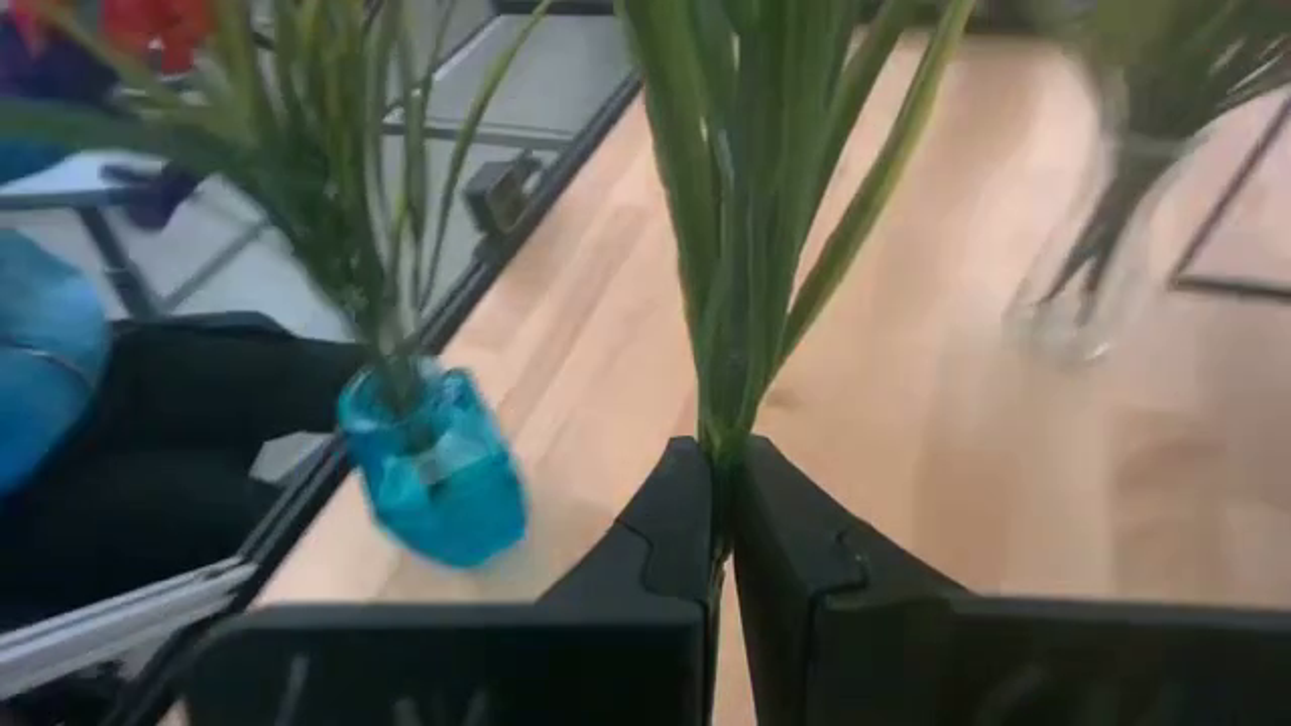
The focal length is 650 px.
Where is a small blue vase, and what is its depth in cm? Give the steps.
Position in the image: (446, 493)
Edge pixels: (367, 489), (500, 437)
Apparent span = sqrt((500 - 367)**2 + (489 - 437)**2) = 143 px
True span ~ 6.4 cm
Distance = focal length * true span / apparent span = 650 * 6.4 / 143 = 29.1 cm
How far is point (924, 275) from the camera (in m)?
0.460
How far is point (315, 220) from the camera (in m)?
0.228
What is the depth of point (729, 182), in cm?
8.5
